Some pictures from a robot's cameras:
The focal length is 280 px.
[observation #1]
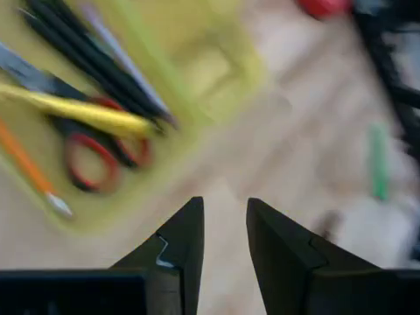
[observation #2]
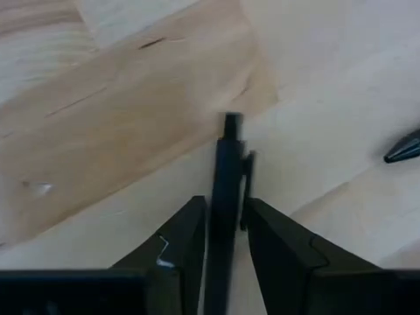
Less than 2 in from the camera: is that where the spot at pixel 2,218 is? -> no
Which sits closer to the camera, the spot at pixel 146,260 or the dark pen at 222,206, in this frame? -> the spot at pixel 146,260
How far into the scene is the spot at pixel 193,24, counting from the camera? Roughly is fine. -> 3 in
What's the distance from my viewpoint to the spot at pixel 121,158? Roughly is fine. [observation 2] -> 4 in
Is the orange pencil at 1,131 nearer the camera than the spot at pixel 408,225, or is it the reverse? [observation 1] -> the orange pencil at 1,131
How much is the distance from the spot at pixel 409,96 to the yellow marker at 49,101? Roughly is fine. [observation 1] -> 24 in
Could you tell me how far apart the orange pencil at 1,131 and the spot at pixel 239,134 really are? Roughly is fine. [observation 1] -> 9 in
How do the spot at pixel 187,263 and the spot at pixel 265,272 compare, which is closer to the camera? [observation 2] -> the spot at pixel 187,263
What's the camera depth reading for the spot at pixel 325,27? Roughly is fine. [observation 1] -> 18 in
